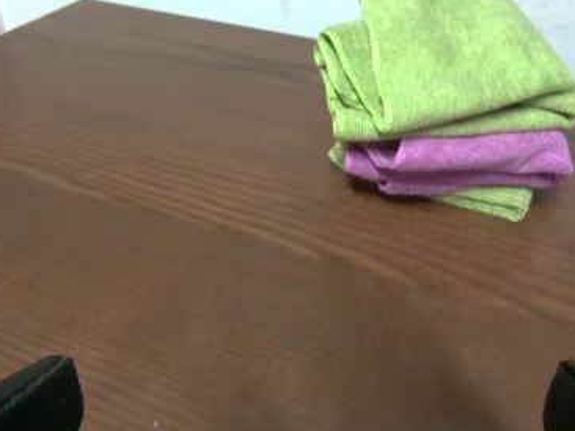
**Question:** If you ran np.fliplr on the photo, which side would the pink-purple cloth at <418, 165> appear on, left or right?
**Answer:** left

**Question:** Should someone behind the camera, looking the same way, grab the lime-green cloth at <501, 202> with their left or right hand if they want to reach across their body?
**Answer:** left

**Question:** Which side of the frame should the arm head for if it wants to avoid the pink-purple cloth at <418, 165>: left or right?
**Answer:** left

